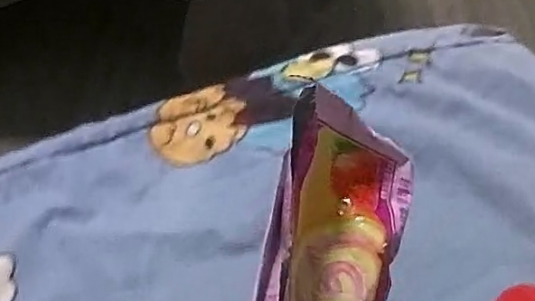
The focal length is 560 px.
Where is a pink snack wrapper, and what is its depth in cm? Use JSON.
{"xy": [345, 183], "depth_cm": 13.9}
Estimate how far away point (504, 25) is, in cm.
75.4
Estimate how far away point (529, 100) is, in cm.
30.9
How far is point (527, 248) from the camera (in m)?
0.26
